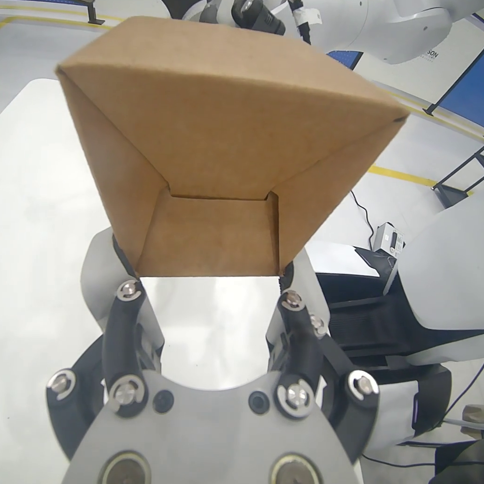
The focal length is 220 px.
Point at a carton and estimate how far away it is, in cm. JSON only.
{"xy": [223, 143], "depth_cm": 6.4}
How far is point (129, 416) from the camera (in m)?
0.054
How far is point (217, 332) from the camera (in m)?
0.294
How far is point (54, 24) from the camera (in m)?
1.949
